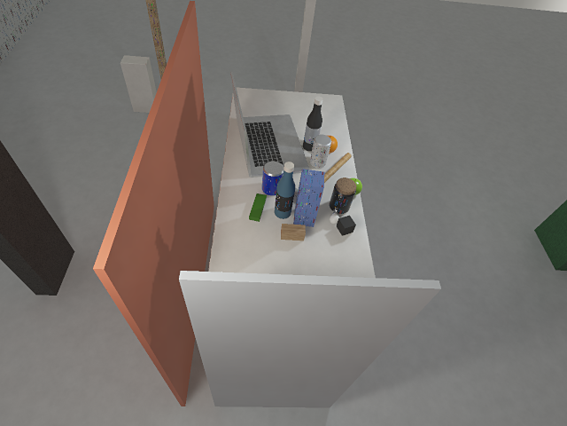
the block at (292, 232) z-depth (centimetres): 119
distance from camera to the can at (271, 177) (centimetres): 125
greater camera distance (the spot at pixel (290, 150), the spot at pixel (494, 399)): spot at pixel (494, 399)
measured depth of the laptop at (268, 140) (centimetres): 150
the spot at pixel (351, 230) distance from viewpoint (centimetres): 124
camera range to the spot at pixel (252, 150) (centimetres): 145
